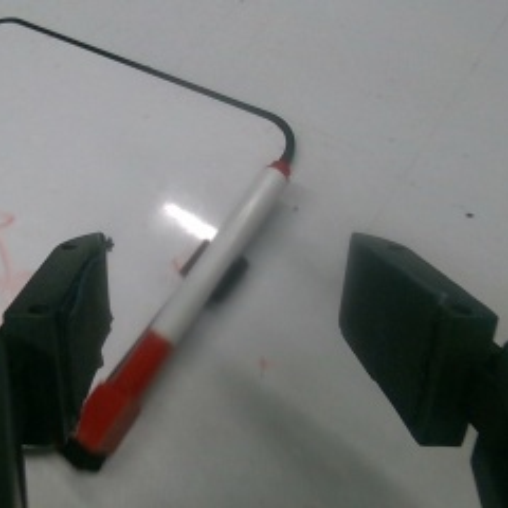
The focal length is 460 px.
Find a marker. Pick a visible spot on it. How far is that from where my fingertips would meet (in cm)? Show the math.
Where the fingertips would meet: pixel (225, 289), depth: about 11.2 cm
Marker: pixel (111, 409), depth: about 13.7 cm
Forward = object depth - fingertip depth = 13.7 - 11.2 = 2.5 cm
Right of the fingertips: about -3.2 cm
Down from the fingertips: about 3.8 cm
Total distance = sqrt(forward^2 + right^2 + down^2) = sqrt(2.5^2 + (-3.2)^2 + 3.8^2) = 5.6 cm
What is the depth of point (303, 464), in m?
0.130
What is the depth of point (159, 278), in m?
0.164
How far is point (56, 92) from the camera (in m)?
0.226
